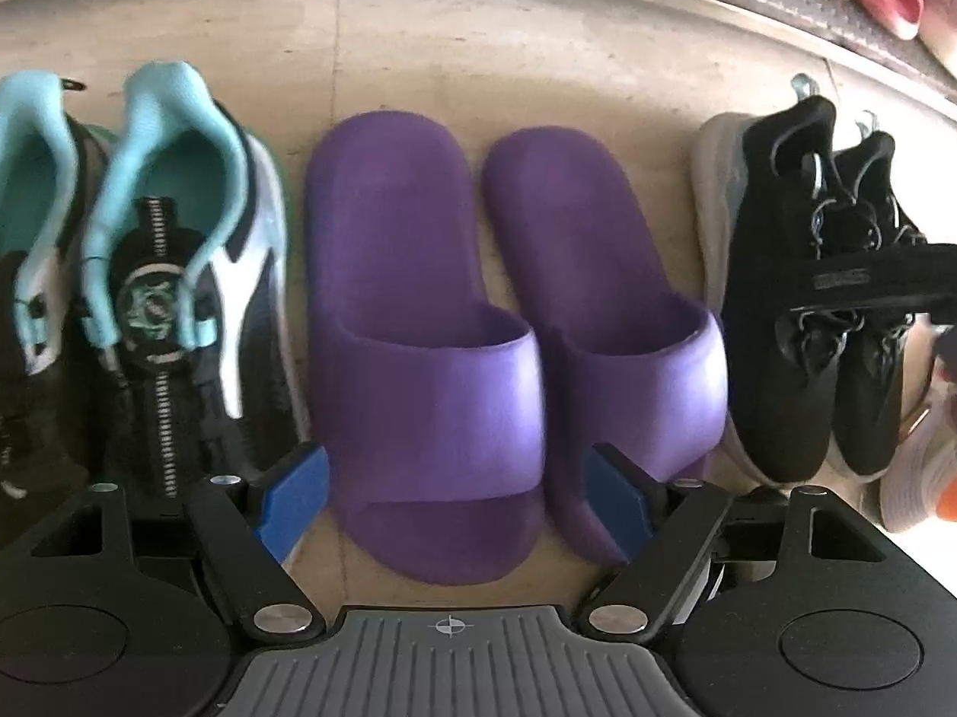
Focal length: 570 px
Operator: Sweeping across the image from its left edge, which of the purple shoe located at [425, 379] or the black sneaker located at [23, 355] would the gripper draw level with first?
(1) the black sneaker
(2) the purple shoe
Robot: 1
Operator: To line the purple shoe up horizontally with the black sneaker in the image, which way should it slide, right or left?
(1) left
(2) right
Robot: 1
